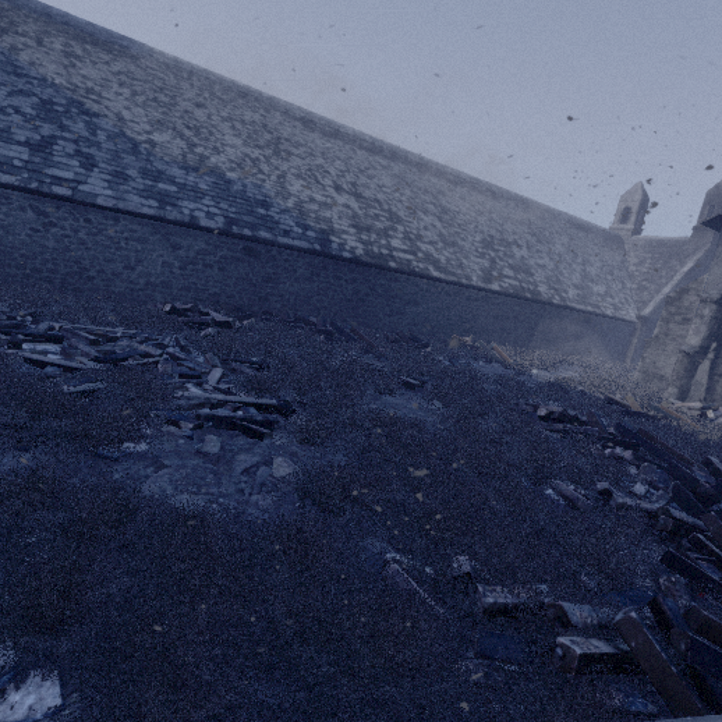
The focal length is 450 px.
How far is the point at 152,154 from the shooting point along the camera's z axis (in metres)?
13.5

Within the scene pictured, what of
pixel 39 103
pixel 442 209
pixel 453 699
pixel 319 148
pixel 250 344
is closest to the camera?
pixel 453 699

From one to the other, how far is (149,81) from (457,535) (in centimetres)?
1806

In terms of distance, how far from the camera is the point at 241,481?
16.8ft

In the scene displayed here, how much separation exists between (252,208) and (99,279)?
5.13m

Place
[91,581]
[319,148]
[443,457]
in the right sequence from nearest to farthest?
1. [91,581]
2. [443,457]
3. [319,148]

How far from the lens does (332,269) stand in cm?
1572

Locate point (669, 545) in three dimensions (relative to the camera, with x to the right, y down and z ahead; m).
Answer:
(3.78, 2.23, 5.63)

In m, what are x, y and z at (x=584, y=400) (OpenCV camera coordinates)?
(6.19, 1.05, 12.45)

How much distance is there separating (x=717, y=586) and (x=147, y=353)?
9175 mm

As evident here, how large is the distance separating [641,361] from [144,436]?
19610 millimetres

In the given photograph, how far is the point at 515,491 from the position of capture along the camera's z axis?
18.7 ft

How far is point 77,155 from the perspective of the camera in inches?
474

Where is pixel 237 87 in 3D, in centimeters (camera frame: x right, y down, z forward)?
(-519, -1158, 1801)

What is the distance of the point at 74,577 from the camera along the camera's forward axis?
3.19 meters

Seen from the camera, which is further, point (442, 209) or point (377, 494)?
point (442, 209)

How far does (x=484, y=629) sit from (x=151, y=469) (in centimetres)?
367

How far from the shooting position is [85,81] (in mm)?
13596

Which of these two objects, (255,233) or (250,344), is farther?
(255,233)

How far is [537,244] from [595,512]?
22.1 metres

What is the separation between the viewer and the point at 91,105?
13215mm

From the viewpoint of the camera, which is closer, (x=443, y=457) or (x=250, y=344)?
(x=443, y=457)

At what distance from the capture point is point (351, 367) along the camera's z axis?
10.2m
